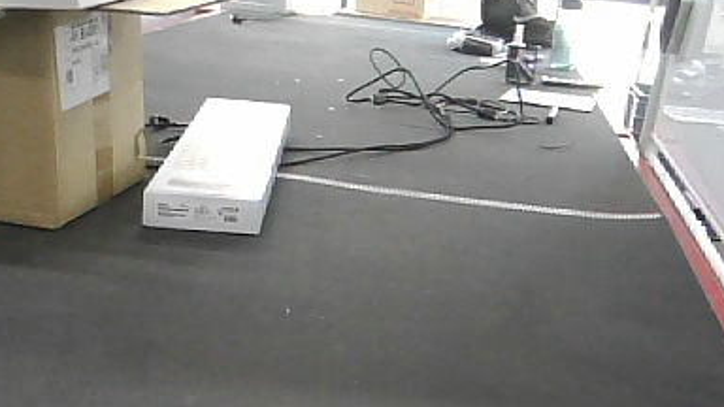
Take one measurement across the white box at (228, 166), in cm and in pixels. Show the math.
True size: about 14.4 cm
Endpoints: (166, 160), (277, 171)
Size in pixels = sqrt((277 - 166)^2 + (171 - 160)^2) = 112 px
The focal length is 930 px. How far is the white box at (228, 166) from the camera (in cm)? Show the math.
Depth = focal length * true size / size in pixels = 930 * 14.4 / 112 = 119.6 cm
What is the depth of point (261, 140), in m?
1.34
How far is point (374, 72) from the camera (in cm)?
229.1
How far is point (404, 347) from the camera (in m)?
0.88
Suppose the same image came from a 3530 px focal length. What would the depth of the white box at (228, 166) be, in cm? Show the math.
Depth = focal length * true size / size in pixels = 3530 * 14.4 / 112 = 453.9 cm
